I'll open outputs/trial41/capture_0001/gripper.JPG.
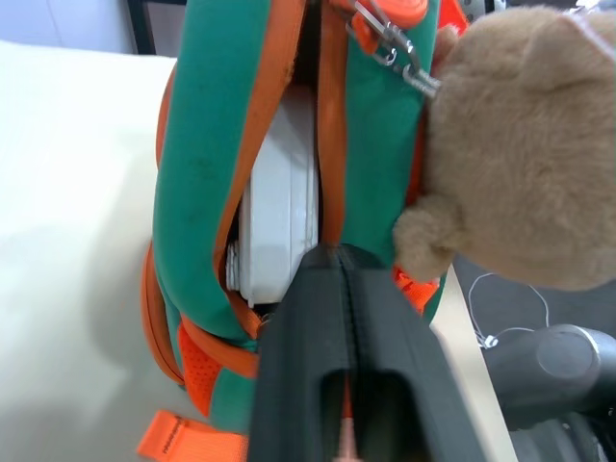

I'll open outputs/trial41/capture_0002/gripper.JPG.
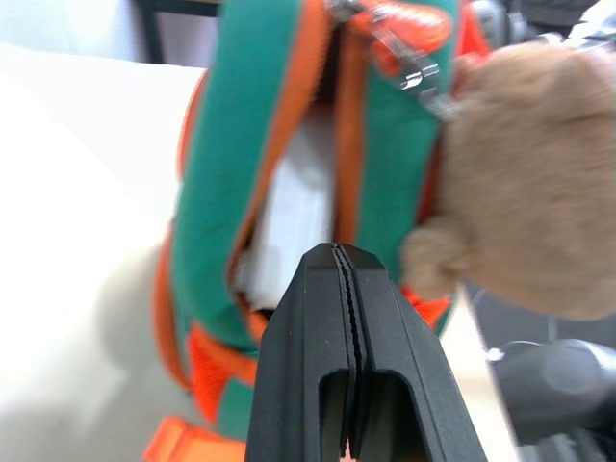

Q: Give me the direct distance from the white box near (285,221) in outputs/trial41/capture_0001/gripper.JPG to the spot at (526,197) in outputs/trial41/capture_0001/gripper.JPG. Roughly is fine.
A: 0.06 metres
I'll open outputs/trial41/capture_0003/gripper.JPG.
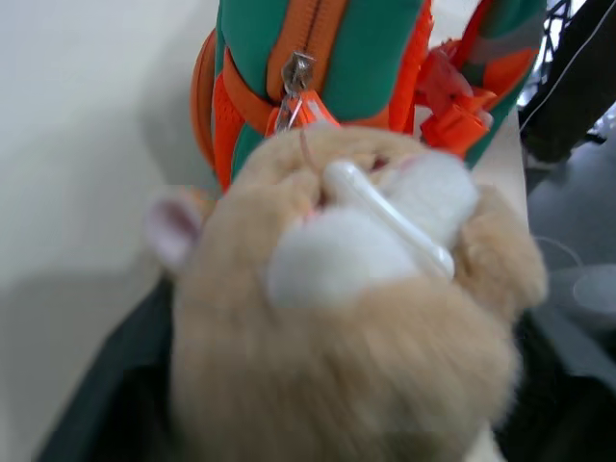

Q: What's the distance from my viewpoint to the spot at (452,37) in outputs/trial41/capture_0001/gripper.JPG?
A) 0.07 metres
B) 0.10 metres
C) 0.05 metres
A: B
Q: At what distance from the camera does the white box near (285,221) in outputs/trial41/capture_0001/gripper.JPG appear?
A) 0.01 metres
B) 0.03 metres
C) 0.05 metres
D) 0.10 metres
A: D
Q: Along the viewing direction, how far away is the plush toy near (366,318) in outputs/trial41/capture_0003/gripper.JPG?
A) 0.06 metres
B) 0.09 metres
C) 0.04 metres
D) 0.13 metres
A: A
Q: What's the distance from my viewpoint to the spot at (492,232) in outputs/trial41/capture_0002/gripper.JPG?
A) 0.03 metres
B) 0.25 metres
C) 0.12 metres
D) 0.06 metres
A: C
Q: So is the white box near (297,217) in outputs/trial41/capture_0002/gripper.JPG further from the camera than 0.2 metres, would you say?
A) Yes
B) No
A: B
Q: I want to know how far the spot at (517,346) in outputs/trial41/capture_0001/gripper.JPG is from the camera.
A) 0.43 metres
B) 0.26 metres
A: A
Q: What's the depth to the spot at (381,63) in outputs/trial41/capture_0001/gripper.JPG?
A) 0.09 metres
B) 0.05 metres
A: A
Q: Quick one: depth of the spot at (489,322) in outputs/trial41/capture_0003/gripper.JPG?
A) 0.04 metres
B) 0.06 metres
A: B
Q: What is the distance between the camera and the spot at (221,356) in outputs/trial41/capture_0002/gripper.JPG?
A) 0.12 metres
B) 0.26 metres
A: A
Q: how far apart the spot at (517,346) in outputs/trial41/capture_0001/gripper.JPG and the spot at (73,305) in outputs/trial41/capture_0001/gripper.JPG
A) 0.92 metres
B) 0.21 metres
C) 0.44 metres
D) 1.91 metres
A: C
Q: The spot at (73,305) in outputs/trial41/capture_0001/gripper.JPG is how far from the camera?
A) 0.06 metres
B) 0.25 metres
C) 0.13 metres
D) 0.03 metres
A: B
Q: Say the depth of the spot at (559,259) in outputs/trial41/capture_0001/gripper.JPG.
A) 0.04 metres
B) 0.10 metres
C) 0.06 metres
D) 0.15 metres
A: B
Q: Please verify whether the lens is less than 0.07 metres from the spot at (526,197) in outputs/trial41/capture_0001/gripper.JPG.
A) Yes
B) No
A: B
